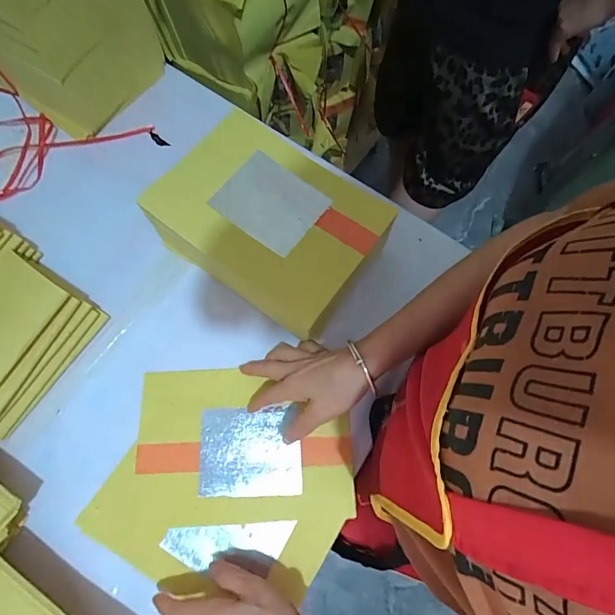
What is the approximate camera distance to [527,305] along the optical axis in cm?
19.8

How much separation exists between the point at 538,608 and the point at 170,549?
0.35 meters

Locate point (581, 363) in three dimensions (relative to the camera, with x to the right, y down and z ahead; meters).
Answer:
(0.115, 0.024, 0.166)

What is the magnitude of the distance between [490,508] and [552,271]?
116mm

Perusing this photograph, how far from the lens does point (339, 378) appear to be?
1.128 ft

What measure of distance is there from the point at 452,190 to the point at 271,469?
688 millimetres

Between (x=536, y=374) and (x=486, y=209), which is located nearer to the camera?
(x=536, y=374)

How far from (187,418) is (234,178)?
0.27 meters

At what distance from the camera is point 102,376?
46.5 centimetres

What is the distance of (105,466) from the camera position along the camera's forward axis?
1.463 ft

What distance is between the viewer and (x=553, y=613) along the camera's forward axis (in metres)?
0.14

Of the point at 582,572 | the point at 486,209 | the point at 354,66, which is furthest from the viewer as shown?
the point at 486,209

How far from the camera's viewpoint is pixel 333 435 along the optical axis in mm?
430

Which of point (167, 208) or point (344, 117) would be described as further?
point (344, 117)

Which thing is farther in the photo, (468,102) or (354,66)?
(354,66)

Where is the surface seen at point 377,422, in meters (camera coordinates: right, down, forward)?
(0.077, 0.128, 0.438)

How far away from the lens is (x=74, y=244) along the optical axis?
0.49 m

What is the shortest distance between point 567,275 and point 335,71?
3.487ft

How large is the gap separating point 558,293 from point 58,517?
0.49 meters

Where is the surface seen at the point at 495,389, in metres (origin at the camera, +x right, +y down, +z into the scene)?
(0.088, 0.038, 0.184)

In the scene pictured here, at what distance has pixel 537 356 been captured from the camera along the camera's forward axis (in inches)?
7.12

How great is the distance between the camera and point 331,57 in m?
1.00

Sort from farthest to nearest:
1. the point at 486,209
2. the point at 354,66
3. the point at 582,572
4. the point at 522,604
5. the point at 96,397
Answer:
1. the point at 486,209
2. the point at 354,66
3. the point at 96,397
4. the point at 522,604
5. the point at 582,572
